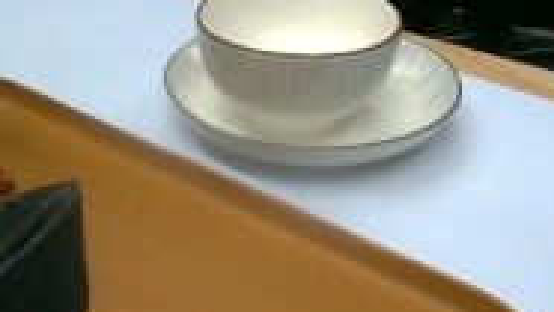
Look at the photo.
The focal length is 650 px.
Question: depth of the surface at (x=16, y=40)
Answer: 51 centimeters

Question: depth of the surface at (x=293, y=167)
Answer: 37 centimeters

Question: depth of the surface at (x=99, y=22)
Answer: 55 centimeters

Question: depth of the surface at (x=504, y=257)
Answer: 31 centimeters

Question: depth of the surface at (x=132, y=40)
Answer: 52 centimeters

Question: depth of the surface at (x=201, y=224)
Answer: 32 centimeters

